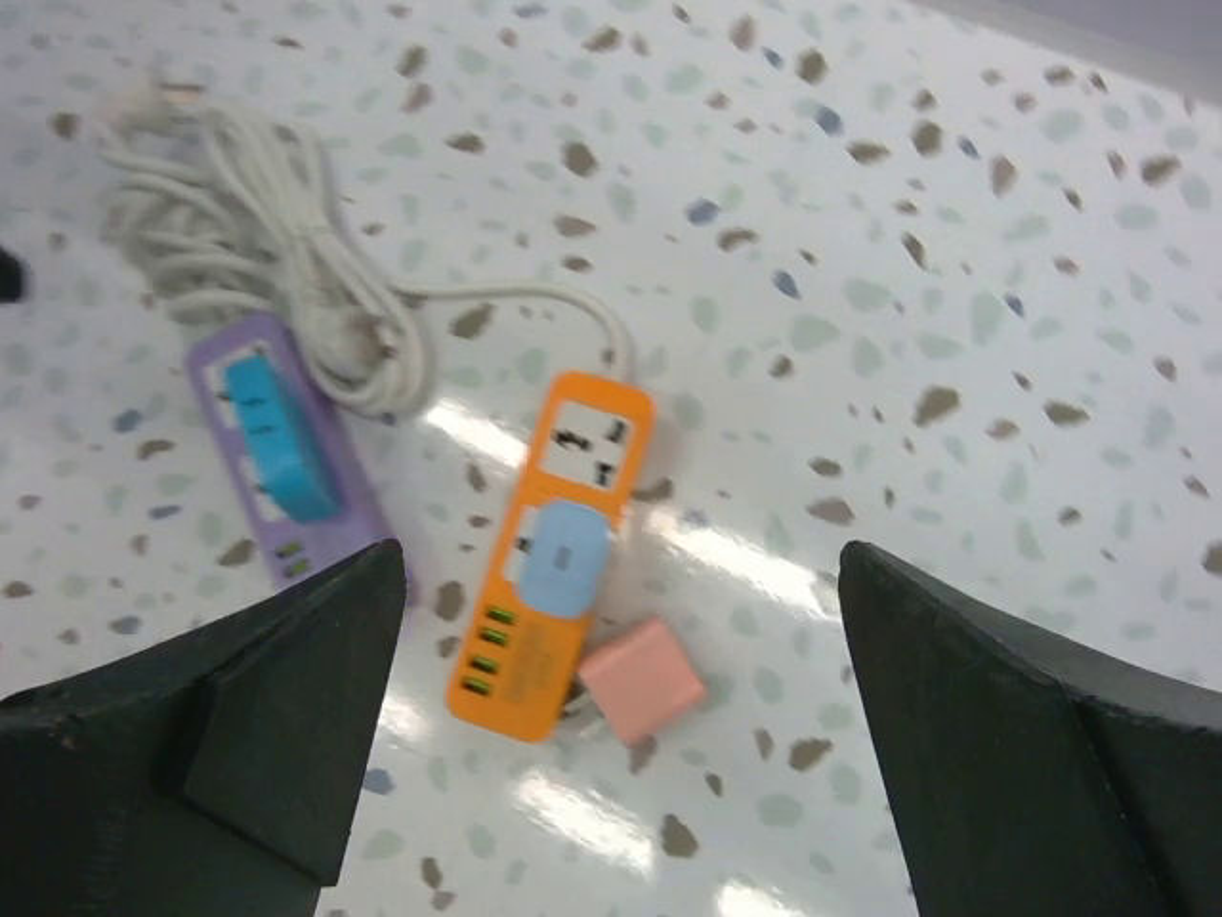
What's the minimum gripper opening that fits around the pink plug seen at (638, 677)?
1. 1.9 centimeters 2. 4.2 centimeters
2

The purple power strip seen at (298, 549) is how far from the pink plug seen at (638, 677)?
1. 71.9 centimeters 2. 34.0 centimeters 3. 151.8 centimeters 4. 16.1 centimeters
4

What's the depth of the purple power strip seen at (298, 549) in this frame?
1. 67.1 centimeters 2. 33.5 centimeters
2

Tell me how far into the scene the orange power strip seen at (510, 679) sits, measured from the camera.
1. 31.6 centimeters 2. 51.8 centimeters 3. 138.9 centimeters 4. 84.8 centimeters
1

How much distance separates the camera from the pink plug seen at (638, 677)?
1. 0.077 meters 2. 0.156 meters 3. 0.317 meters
3

